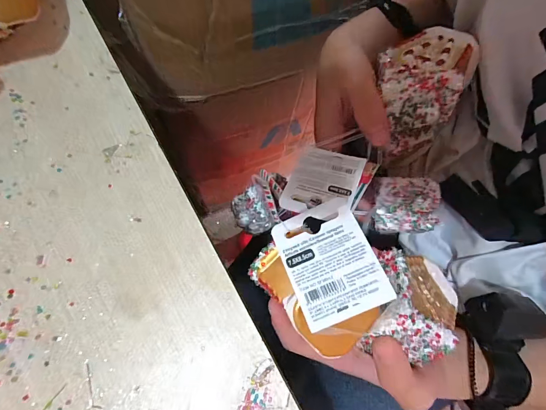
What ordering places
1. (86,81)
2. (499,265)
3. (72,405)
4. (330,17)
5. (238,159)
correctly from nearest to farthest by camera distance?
1. (72,405)
2. (86,81)
3. (499,265)
4. (330,17)
5. (238,159)

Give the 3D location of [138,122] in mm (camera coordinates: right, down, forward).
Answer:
(-96, -59, 229)

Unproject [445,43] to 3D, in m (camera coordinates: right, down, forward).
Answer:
(0.130, -0.121, 0.239)

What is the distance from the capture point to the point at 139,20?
303mm

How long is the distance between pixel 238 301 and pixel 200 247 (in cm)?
4.2

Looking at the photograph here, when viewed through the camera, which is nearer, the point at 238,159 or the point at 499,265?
the point at 499,265

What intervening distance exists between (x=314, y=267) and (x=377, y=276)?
3.1 centimetres

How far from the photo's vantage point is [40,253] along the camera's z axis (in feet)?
0.667

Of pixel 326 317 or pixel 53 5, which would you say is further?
pixel 53 5

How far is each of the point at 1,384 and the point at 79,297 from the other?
0.061 m

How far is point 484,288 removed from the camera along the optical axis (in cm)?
28.3

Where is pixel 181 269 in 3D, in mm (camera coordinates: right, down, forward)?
(-59, 41, 205)

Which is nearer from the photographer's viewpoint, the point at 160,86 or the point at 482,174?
the point at 482,174

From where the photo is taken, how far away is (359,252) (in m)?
0.161

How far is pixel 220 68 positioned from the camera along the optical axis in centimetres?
35.5

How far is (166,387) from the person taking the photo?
0.614 feet

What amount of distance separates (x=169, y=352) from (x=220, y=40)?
0.285 metres

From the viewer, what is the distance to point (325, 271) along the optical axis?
0.524 feet

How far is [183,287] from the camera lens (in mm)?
203

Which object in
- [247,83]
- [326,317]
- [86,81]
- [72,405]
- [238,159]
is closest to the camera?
[326,317]

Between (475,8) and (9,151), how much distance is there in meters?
0.345

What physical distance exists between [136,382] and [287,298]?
0.350ft

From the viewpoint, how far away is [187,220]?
0.213m
